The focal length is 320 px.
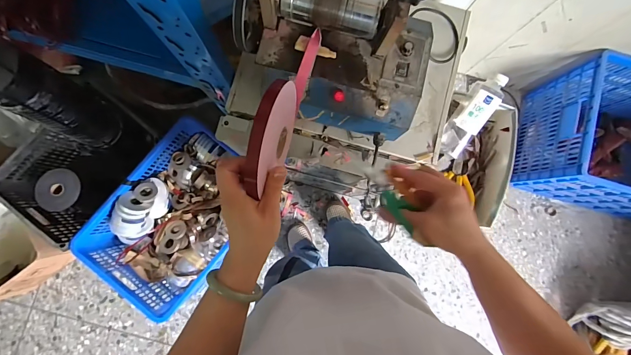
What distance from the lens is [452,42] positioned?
62.3cm

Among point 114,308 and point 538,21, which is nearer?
point 538,21

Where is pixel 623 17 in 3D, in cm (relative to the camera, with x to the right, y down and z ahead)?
(94.7, -49.1, 96.2)

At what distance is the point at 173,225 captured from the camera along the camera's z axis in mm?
1192

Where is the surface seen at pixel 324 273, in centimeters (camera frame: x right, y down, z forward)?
(1.4, 14.5, 47.7)

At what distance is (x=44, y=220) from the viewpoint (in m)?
1.137

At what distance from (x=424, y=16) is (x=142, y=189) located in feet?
3.345

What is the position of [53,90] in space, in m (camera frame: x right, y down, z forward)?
(-0.692, -0.230, 0.836)

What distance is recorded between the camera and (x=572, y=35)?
1061mm

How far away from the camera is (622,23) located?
99.4cm

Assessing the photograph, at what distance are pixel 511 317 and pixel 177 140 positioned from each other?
1120 mm

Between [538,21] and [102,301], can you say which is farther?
[102,301]

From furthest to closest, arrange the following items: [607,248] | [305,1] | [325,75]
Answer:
[607,248] → [325,75] → [305,1]

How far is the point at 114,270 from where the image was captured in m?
1.132

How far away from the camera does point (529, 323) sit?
34.6cm

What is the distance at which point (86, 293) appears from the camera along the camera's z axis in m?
1.339

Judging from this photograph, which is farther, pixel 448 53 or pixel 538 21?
pixel 538 21

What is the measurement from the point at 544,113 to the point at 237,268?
148.5cm

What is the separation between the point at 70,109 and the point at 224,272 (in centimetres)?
87.8

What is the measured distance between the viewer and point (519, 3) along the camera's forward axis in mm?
994

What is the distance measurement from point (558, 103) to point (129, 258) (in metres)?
1.756

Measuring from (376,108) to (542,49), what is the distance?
1070 millimetres

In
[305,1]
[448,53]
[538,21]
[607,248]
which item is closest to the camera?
[305,1]
